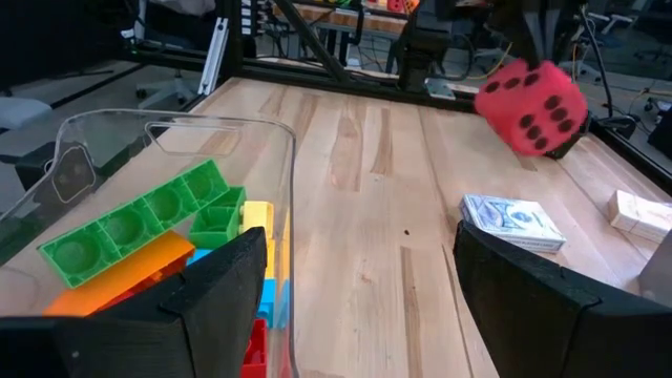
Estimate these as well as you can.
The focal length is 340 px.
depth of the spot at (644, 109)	3.36 meters.
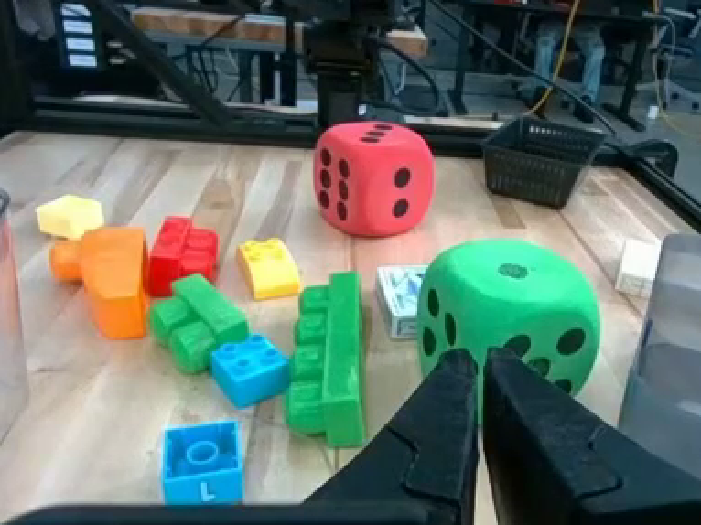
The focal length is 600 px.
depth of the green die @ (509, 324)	0.29 meters.
